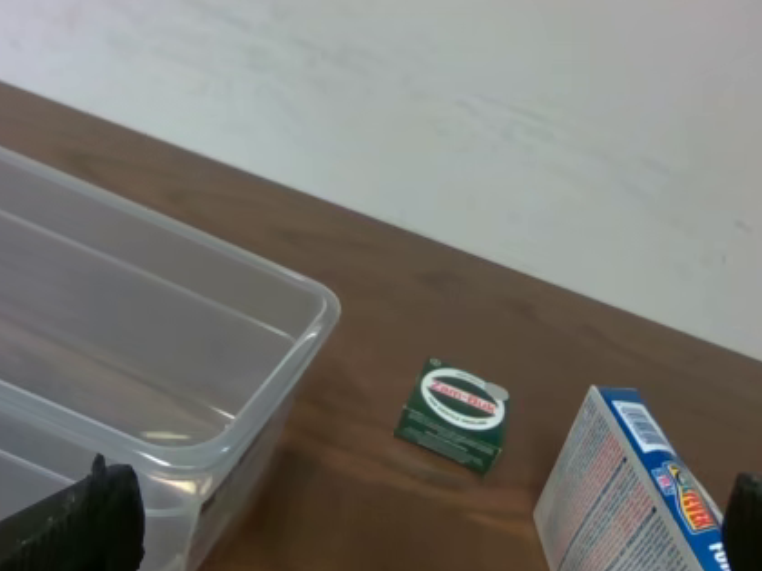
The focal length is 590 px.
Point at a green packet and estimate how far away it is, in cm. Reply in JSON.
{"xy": [456, 406], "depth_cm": 36.0}
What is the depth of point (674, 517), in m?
0.226
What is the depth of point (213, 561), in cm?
25.7
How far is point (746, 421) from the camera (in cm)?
50.9
